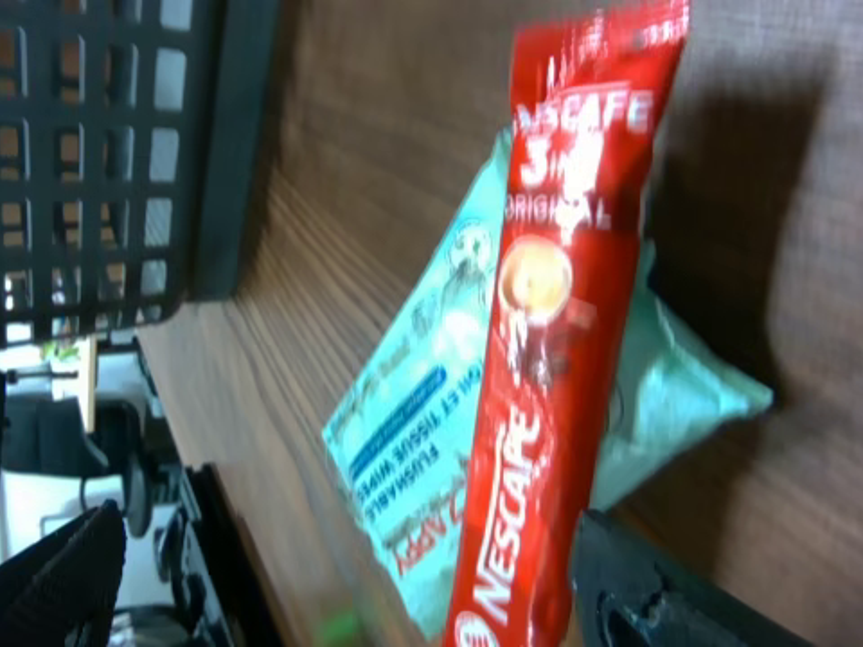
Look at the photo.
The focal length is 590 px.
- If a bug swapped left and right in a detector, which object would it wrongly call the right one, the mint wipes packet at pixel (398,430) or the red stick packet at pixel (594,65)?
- the mint wipes packet
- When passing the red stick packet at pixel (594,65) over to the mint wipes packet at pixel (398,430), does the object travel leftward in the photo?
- yes
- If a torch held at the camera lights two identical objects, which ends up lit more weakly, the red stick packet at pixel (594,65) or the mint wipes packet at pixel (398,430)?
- the mint wipes packet
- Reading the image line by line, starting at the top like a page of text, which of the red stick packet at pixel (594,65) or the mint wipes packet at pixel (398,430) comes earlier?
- the red stick packet
